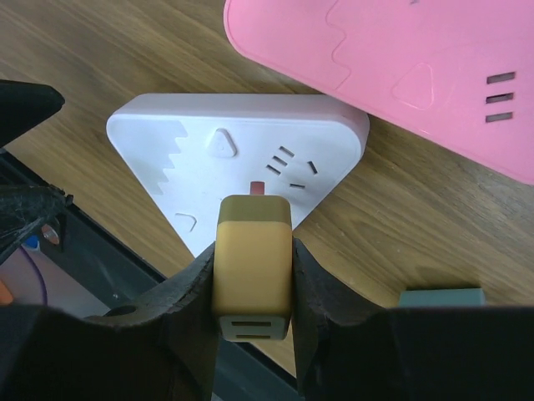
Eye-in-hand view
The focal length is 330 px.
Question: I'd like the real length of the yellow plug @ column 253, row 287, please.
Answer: 0.052 m

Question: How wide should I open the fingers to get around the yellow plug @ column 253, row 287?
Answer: 0.026 m

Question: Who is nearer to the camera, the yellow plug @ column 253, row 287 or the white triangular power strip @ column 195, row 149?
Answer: the yellow plug

